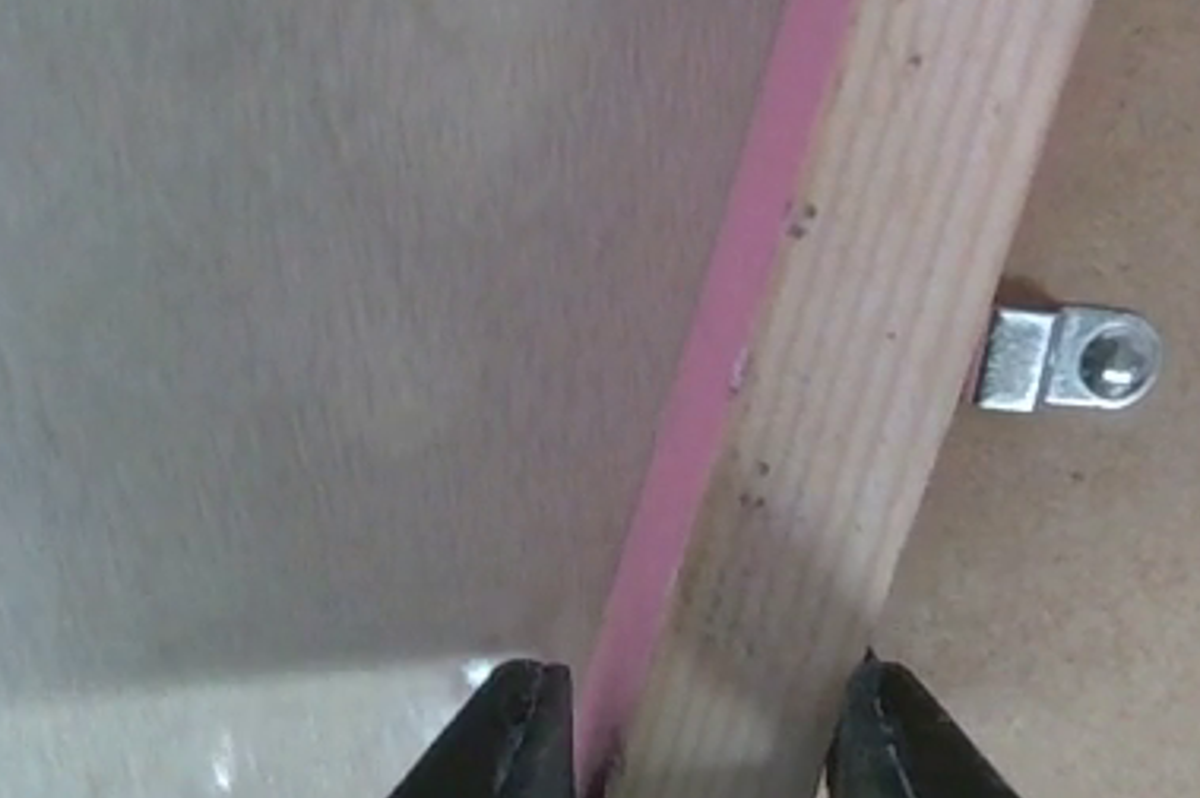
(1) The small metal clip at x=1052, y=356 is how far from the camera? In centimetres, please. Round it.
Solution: 9
